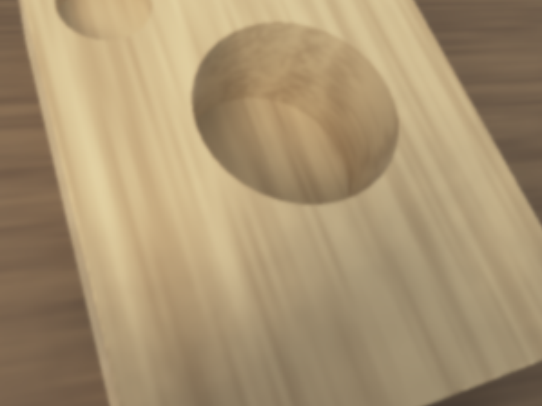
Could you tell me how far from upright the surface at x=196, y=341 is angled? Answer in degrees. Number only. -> 90
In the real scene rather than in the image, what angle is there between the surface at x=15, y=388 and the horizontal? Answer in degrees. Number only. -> 0
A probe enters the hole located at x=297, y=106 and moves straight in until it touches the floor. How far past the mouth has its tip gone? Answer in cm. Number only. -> 3.9
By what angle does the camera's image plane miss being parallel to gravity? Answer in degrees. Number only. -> 63
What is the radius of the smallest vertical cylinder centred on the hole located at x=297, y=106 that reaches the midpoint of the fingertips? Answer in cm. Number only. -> 5.9
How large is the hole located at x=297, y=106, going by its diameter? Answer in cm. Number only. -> 5.5
